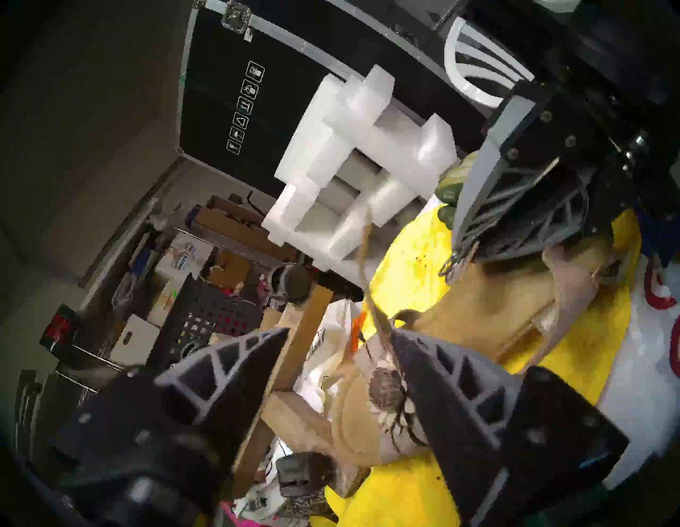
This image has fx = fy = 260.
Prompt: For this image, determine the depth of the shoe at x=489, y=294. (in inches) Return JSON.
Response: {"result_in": 6.1}

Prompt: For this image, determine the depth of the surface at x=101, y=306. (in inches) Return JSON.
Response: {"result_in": 64.2}

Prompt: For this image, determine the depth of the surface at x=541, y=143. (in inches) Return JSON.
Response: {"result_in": 3.6}

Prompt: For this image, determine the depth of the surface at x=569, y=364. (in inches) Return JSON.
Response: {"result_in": 5.3}

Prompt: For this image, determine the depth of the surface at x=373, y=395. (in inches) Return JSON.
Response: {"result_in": 6.6}

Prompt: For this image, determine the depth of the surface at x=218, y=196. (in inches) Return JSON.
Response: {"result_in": 112.2}

